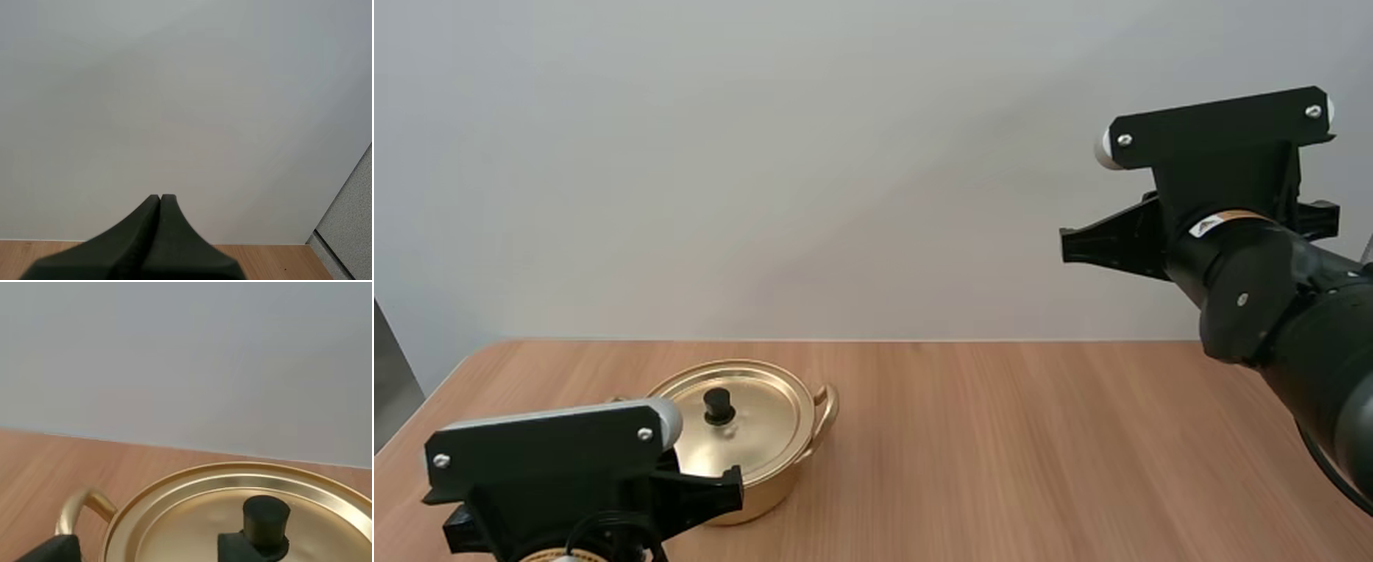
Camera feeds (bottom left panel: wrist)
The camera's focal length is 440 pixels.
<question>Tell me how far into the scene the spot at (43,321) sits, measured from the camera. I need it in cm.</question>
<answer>About 41.4 cm</answer>
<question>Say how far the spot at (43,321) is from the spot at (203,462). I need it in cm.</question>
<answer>About 20.0 cm</answer>
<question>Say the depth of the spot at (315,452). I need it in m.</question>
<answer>About 0.432 m</answer>
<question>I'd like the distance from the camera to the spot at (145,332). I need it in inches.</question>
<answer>About 15.8 in</answer>
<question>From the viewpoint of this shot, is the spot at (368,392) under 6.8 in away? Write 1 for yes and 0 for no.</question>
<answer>0</answer>
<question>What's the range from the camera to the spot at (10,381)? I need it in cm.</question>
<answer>About 45.2 cm</answer>
